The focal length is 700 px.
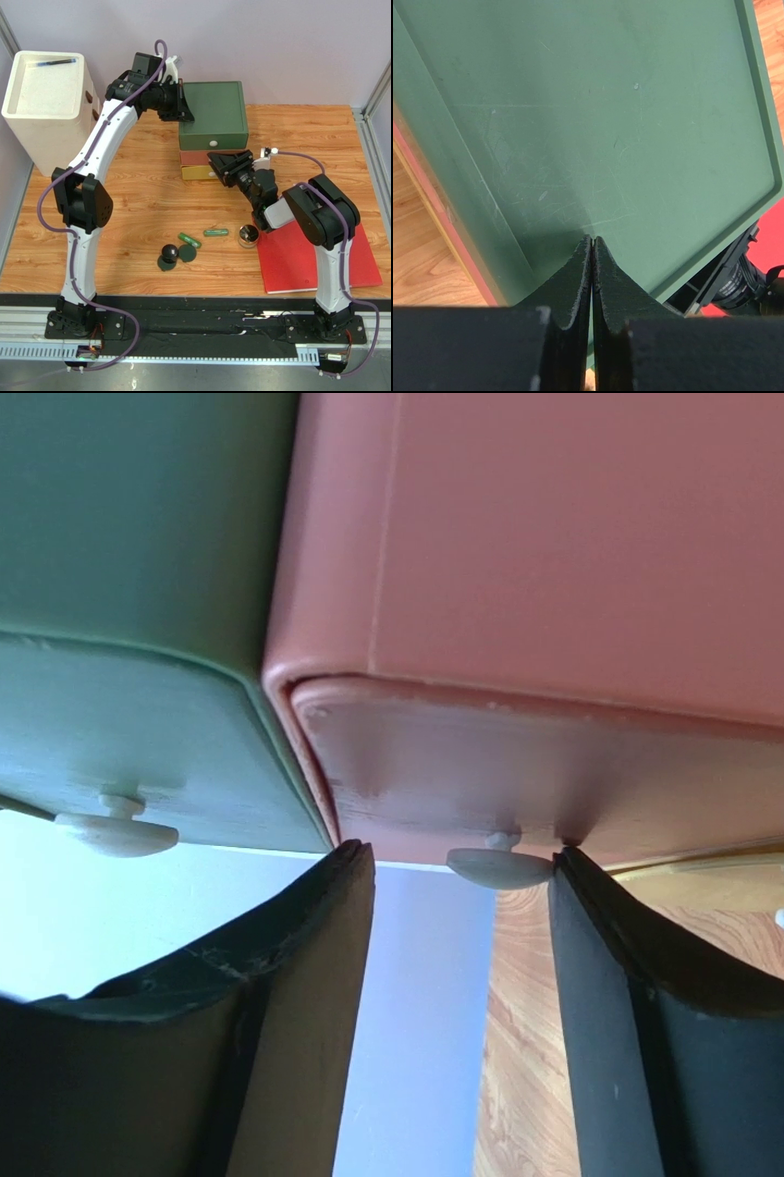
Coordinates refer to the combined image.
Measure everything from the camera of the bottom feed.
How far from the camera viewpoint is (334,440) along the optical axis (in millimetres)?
54

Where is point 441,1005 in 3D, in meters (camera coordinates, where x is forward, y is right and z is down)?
(0.737, 0.054, 0.232)

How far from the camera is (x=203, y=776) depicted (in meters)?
0.101

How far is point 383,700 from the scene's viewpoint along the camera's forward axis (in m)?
0.055

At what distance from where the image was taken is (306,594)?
0.053 metres

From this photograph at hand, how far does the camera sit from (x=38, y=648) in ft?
0.179

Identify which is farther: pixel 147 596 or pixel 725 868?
pixel 725 868

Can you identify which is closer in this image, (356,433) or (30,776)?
(356,433)

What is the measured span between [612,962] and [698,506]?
52mm

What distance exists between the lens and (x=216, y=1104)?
0.062m

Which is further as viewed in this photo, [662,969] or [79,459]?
[662,969]

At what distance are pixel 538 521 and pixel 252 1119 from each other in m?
0.062

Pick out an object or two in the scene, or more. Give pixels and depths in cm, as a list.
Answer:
- pink drawer (752, 573): 5.3 cm

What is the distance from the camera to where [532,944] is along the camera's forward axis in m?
0.556

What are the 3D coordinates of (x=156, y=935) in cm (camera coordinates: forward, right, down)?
(74.2, -23.9, 15.4)

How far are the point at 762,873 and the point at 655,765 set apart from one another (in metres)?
0.069

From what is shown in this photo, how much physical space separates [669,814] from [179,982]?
0.211 ft

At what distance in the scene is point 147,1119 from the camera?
56 millimetres
